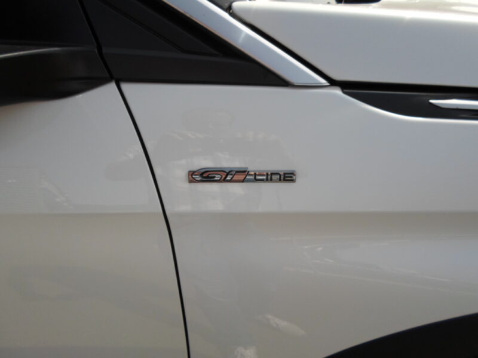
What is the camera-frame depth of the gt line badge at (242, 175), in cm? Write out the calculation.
Edges: (188, 175), (296, 175)
Real size parallel to the image plane ≈ 14.8 cm
Size in pixels = 296 - 188 = 108 px
Focal length ≈ 350 px
Depth = focal length · real size / size in pixels = 350 · 14.8 / 108 = 48.0 cm
